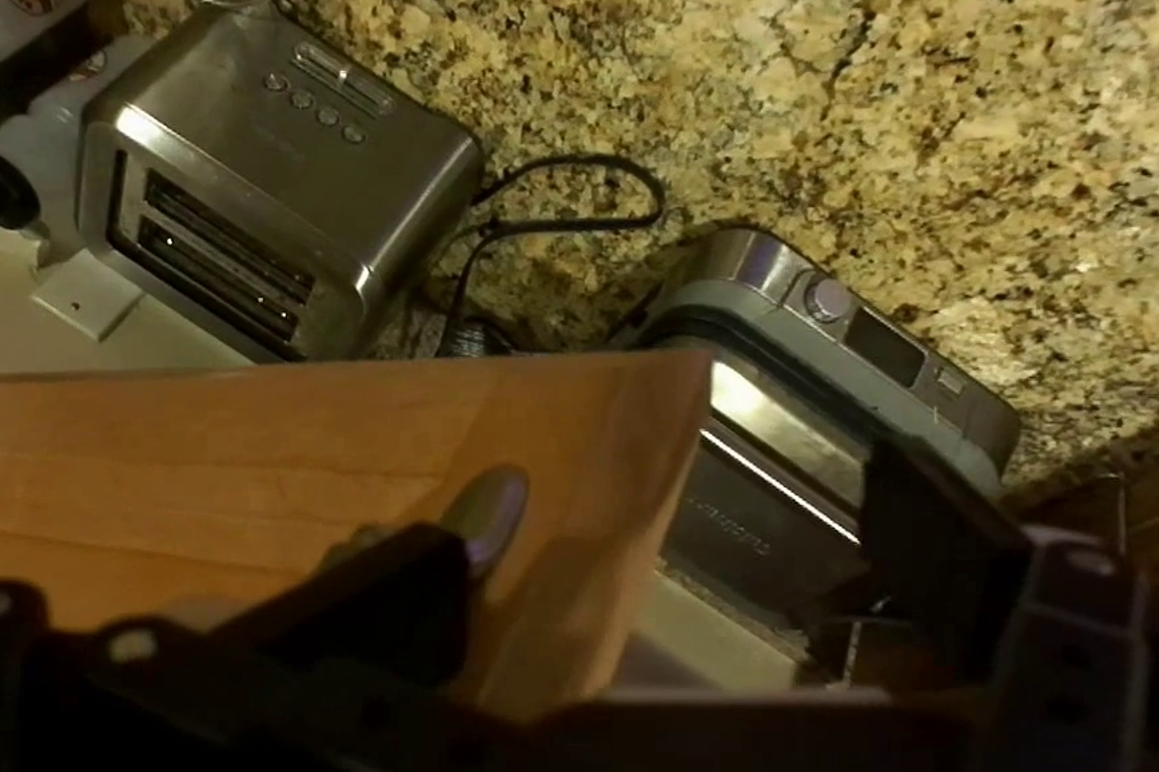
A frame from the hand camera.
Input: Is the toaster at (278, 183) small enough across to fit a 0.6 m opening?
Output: yes
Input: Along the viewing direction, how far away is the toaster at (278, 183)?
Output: about 71.1 cm
